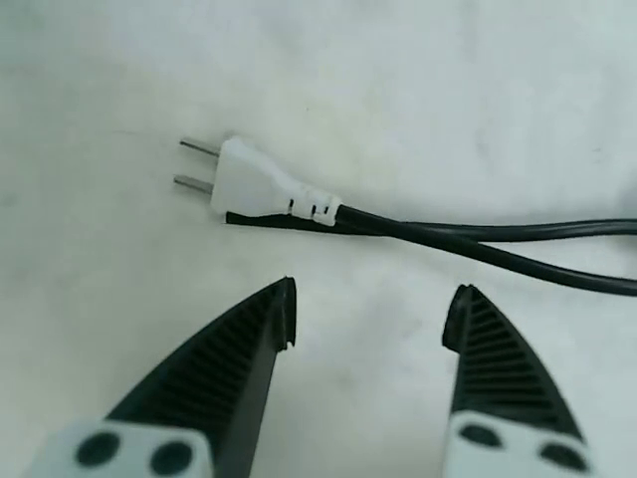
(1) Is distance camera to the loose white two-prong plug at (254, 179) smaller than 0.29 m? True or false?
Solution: true
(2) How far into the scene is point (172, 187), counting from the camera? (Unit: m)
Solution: 0.158 m
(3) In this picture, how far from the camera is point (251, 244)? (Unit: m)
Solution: 0.163 m
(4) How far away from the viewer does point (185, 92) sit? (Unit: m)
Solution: 0.146 m
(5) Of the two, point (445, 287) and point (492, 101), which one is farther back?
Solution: point (445, 287)
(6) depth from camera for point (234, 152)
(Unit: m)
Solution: 0.150 m
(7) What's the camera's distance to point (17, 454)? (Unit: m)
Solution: 0.223 m
